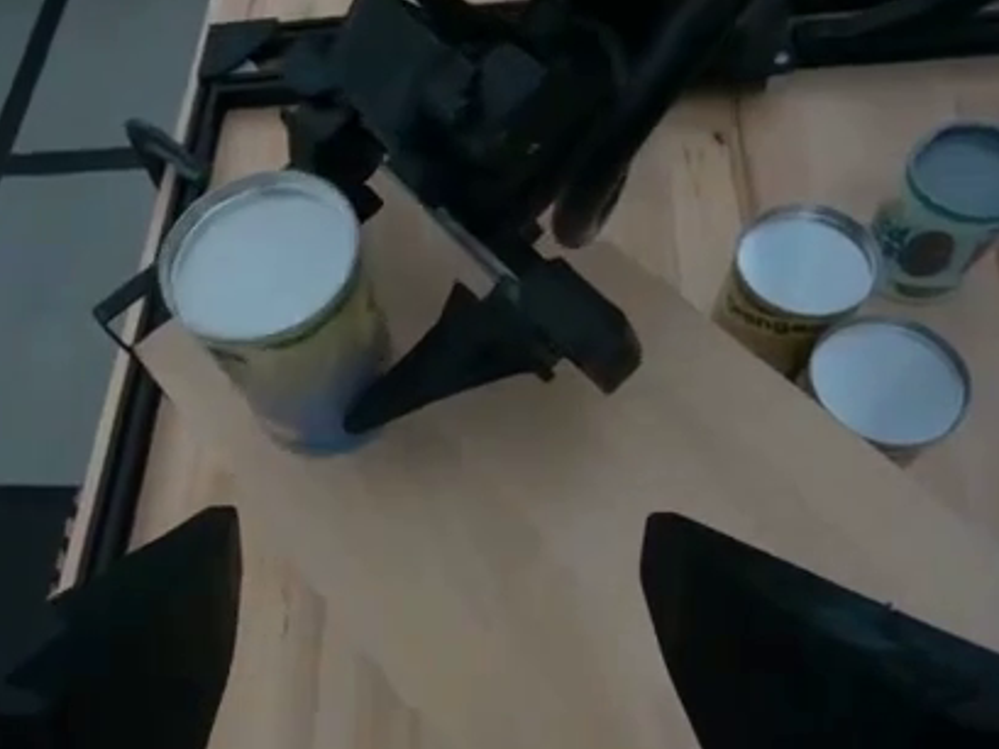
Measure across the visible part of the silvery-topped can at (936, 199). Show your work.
Real span ≈ 5.8 cm
Edges: (907, 171), (989, 248)
Span in pixels = √((989 - 907)² + (248 - 171)²) = 112 px
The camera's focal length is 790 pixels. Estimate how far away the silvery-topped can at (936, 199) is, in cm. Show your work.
Distance = focal length × real span / span in pixels = 790 × 5.8 / 112 = 40.9 cm
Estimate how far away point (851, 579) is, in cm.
27.3
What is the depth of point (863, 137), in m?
0.527
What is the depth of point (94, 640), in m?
0.067
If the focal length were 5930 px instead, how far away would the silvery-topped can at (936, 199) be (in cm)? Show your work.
Distance = focal length × real span / span in pixels = 5930 × 5.8 / 112 = 307.1 cm
